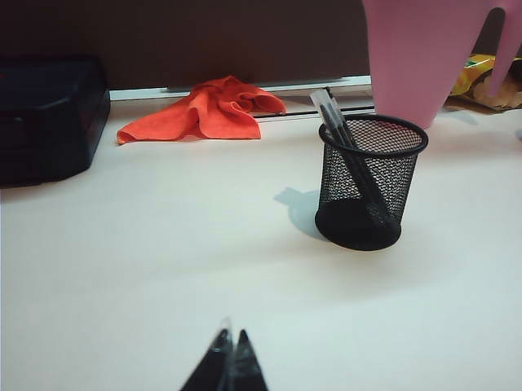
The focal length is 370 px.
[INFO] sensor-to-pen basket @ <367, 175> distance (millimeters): 301
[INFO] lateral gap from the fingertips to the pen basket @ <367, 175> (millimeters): right 88
